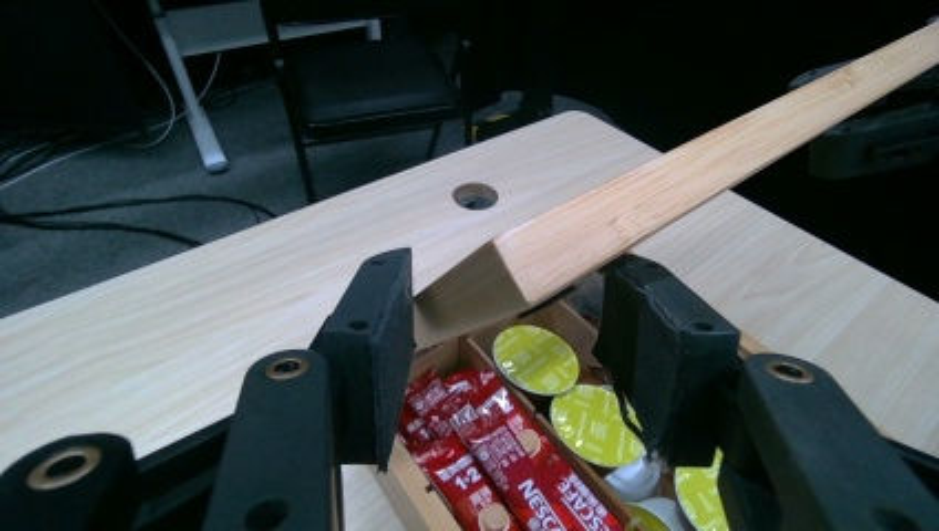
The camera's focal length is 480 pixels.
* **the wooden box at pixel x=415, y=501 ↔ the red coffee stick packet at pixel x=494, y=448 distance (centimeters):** 4.6
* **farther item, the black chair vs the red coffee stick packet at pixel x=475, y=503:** black chair
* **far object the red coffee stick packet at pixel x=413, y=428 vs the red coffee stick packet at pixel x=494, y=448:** red coffee stick packet at pixel x=413, y=428
